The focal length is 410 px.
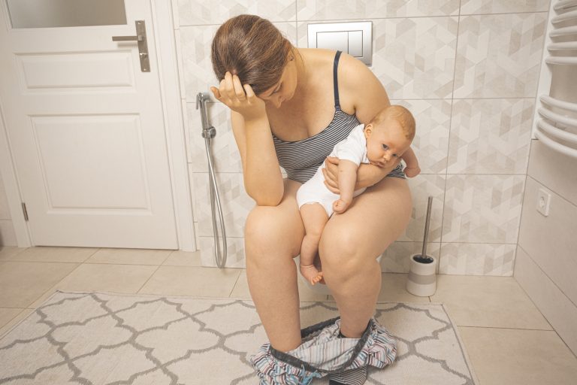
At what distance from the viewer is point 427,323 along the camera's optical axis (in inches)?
55.7

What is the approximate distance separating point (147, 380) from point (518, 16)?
1.70 meters

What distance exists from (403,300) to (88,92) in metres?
1.62

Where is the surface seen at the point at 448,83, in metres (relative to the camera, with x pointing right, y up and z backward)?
(0.60, 0.41, -1.54)

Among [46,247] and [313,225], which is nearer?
[313,225]

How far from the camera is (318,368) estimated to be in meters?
1.10

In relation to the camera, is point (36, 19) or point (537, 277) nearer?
point (537, 277)

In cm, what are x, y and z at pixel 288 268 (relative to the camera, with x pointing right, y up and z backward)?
(0, -20, -107)

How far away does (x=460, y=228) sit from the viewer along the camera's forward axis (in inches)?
67.0

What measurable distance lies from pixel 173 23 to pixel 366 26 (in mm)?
796

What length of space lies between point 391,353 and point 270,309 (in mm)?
397

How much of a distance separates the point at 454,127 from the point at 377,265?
79 cm

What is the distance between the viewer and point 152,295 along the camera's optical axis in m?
1.66

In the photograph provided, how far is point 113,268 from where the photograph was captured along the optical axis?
74.5 inches

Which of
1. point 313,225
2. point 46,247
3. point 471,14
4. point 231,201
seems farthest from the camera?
point 46,247

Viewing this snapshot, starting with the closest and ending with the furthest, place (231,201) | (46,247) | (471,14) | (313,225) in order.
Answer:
(313,225), (471,14), (231,201), (46,247)

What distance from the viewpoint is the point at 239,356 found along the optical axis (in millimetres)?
1290

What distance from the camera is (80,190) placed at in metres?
2.01

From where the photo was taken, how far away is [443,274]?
1771mm

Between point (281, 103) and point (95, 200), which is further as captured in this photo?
point (95, 200)

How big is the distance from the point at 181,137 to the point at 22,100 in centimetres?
77

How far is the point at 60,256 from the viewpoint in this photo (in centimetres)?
202

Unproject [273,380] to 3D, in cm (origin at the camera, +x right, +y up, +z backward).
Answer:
(-4, -50, -110)
